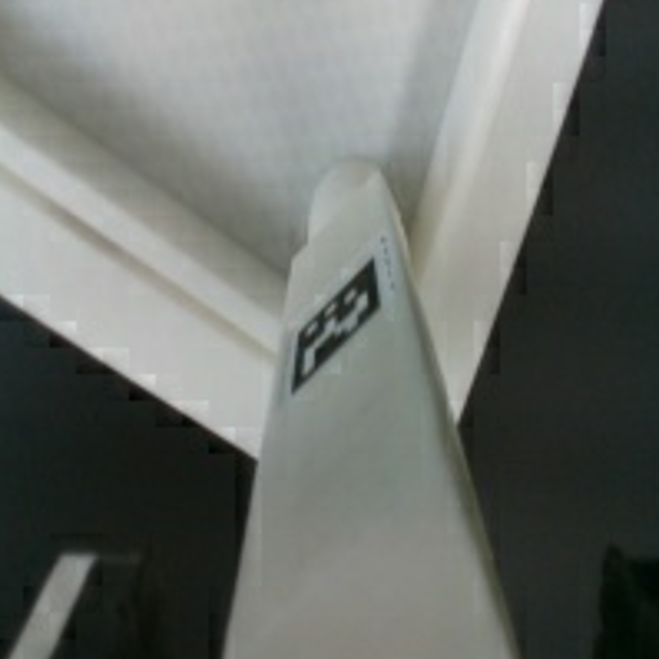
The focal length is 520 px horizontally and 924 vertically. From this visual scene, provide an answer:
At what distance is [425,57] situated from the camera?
182 millimetres

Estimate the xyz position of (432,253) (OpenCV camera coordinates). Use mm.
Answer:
(34, -14, 170)

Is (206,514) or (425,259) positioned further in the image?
(206,514)

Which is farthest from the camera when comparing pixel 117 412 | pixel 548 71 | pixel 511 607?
pixel 511 607

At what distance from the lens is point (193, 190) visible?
18.9 centimetres

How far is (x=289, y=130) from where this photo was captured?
186mm

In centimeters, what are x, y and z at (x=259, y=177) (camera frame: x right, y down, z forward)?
(-2.5, -3.1, 18.9)

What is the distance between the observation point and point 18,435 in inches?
8.17

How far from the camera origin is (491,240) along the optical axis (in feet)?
0.56

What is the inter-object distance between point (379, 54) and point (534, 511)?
13.0 cm

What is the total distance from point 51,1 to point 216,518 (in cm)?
12.3

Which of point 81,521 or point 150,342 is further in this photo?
point 81,521

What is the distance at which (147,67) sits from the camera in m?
0.18

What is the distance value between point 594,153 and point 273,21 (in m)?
0.12

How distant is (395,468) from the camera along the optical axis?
6.2cm

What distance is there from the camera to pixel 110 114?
0.18 metres

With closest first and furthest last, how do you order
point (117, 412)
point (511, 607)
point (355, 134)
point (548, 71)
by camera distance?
point (548, 71)
point (355, 134)
point (117, 412)
point (511, 607)

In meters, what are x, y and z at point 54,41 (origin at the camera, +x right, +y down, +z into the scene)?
(-0.091, -0.054, 0.176)

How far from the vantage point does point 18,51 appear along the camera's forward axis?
0.18 m

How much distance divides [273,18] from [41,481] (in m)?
0.14

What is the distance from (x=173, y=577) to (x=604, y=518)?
18.8cm

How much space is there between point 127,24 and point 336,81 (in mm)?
70

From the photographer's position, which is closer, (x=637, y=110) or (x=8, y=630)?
(x=637, y=110)
